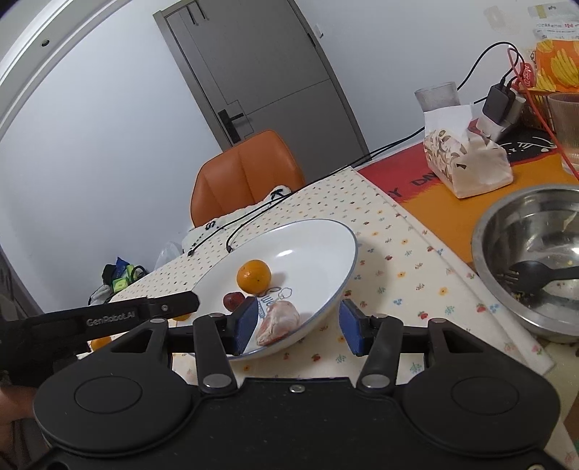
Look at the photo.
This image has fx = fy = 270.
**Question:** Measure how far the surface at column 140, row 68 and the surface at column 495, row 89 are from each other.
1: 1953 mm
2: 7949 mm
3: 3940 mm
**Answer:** 1

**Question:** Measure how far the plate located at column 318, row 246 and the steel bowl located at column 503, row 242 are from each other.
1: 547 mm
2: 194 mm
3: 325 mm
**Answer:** 2

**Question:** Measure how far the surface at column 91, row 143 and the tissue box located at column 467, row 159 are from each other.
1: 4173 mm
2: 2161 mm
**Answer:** 2

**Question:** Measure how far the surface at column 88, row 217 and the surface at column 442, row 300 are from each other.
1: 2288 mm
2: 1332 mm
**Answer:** 1

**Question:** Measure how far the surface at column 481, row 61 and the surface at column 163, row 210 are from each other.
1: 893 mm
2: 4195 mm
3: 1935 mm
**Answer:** 3

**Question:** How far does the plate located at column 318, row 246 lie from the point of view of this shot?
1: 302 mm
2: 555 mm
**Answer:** 1

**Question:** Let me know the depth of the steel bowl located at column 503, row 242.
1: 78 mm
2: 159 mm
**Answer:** 2

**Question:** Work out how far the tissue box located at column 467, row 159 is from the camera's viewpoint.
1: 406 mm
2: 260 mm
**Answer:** 2

